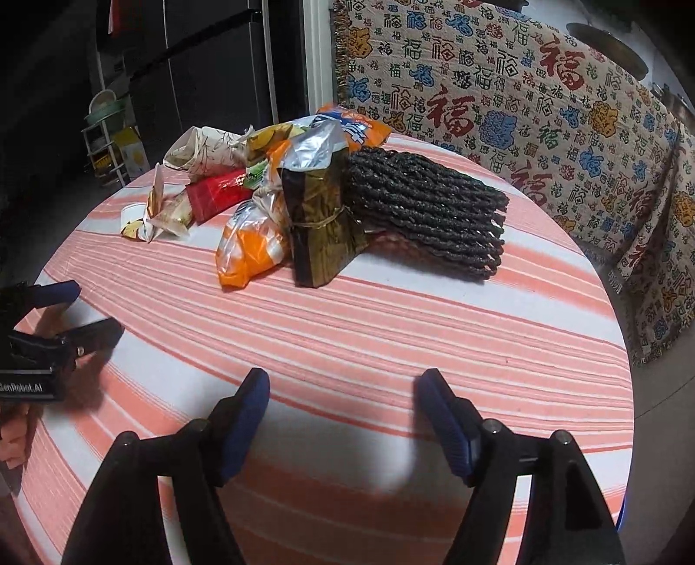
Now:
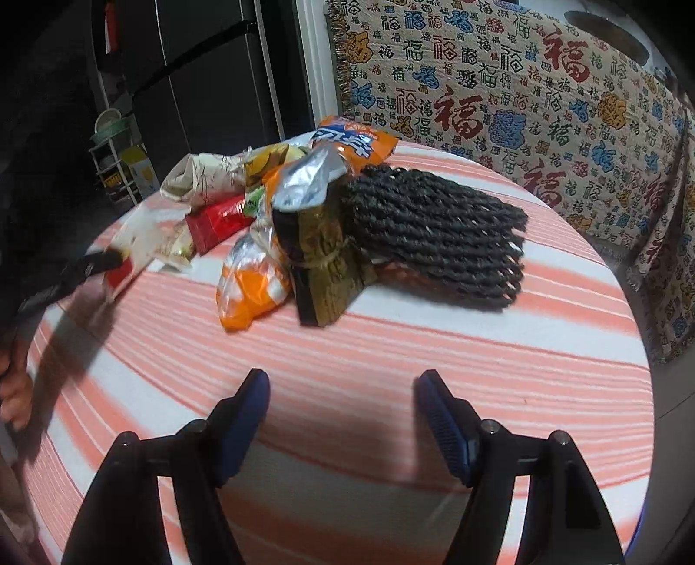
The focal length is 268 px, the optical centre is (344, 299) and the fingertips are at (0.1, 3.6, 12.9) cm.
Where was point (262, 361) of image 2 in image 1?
[259, 316]
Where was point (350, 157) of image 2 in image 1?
[347, 140]
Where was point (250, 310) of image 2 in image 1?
[249, 268]
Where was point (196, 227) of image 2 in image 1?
[196, 197]
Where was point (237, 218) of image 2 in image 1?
[236, 191]
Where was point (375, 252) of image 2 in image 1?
[368, 222]
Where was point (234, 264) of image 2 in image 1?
[237, 226]
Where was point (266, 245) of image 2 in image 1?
[267, 210]
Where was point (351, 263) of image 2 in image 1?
[346, 230]
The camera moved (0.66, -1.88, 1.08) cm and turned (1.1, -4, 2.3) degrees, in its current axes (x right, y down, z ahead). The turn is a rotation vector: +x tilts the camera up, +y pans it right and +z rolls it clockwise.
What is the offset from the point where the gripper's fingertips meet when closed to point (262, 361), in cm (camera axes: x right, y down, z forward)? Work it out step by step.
Match in image 1: (259, 316)
Lens distortion: small
Without the rotation = (259, 316) rotated by (-1.1, 4, -2.3) degrees = (280, 324)
Shift in y = 324 - 361 = -37 px
Pixels from centre = 324 - 299 = 25 px
Depth = (focal length · move down - pixels from centre · move ahead) / shift = (268 · (-1.88) - 25 · 1.08) / (-37) = (-503.84 - 27) / (-37) = -530.84 / (-37) = 14.3 cm
Right of the camera ≈ -4.7 cm
Down from the camera ≈ 3.5 cm
From the fingertips = (right, down, depth) - fingertips = (-4.7, 3.5, 14.3) - (0.1, 3.6, 12.9) = (-4.8, -0.1, 1.4) cm
Between the fingers? maybe
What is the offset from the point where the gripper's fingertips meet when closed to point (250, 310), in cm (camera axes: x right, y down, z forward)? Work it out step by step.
Match in image 1: (249, 268)
Lens distortion: small
Without the rotation = (249, 268) rotated by (-1.1, 4, -2.3) degrees = (269, 277)
Shift in y = 277 - 310 = -33 px
Pixels from centre = 277 - 299 = -22 px
Depth = (focal length · move down - pixels from centre · move ahead) / shift = (268 · (-1.88) - (-22) · 1.08) / (-33) = (-503.84 - (-23.76)) / (-33) = -480.08 / (-33) = 14.5 cm
Right of the camera ≈ -5.3 cm
Down from the camera ≈ 0.6 cm
From the fingertips = (right, down, depth) - fingertips = (-5.3, 0.6, 14.5) - (0.1, 3.6, 12.9) = (-5.4, -3.0, 1.6) cm
Between the fingers? no
